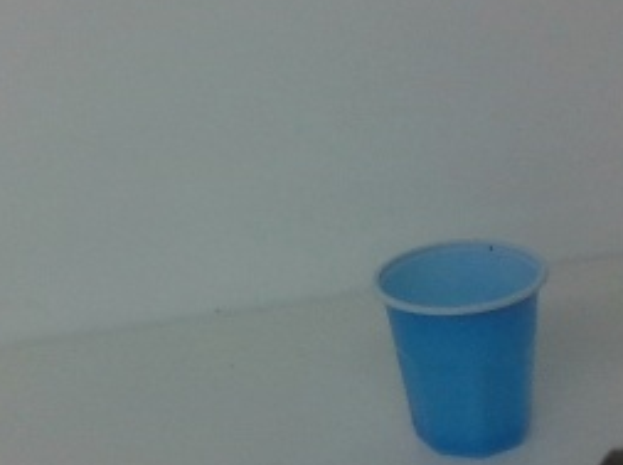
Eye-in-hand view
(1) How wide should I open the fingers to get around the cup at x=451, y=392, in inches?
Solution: Roughly 2.2 inches.
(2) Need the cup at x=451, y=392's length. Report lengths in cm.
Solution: It's 9.3 centimetres long.
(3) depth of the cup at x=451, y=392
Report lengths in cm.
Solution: 46.5 centimetres from the camera.
